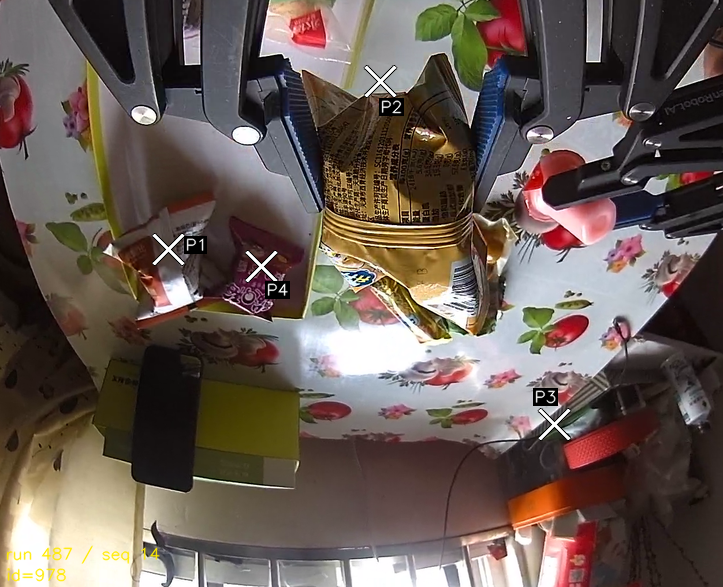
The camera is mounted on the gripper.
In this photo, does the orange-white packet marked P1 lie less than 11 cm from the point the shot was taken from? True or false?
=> false
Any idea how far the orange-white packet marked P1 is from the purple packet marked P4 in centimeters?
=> roughly 7 cm
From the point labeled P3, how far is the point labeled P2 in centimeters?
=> roughly 63 cm
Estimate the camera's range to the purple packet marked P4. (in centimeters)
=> roughly 25 cm
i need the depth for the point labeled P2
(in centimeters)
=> roughly 19 cm
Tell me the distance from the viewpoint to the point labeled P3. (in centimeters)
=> roughly 56 cm
